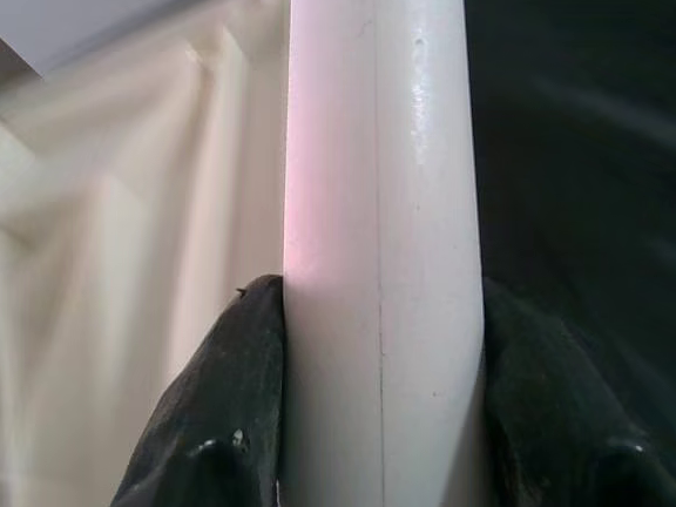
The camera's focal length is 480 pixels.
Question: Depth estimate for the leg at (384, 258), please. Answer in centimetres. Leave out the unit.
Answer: 7.0

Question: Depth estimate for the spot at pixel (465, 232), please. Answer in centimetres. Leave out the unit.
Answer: 7.5

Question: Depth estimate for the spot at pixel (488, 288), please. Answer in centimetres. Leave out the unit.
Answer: 7.8

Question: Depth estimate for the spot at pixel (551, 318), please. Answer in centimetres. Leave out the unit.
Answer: 7.1

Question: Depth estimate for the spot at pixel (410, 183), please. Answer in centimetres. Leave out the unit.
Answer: 7.3

